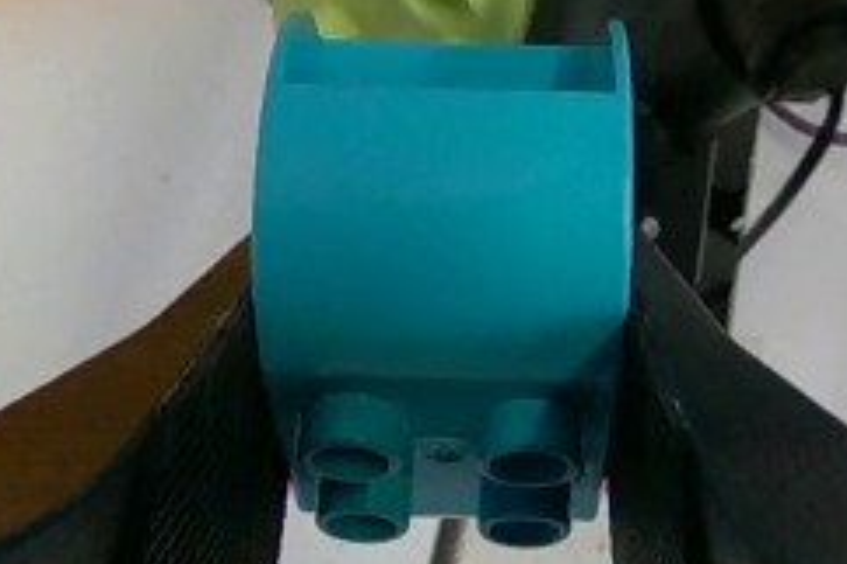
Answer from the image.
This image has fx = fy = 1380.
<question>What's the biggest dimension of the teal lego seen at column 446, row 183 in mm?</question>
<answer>44 mm</answer>
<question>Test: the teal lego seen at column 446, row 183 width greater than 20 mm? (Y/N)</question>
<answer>Y</answer>
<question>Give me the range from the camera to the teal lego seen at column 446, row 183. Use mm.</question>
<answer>115 mm</answer>
